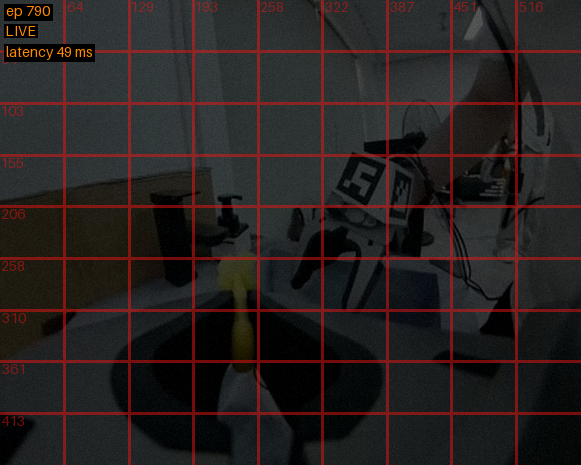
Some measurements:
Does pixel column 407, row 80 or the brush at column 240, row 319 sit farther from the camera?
Pixel column 407, row 80.
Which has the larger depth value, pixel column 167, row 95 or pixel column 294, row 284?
Pixel column 167, row 95.
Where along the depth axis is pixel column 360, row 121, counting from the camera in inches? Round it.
128 inches.
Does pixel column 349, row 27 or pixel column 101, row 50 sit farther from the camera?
Pixel column 349, row 27.
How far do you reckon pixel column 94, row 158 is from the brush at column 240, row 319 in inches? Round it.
15 inches.
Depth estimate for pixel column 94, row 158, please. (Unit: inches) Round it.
10 inches.
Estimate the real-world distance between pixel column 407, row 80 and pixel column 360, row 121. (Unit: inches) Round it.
70 inches.
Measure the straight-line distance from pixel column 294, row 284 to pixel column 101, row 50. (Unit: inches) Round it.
22 inches.
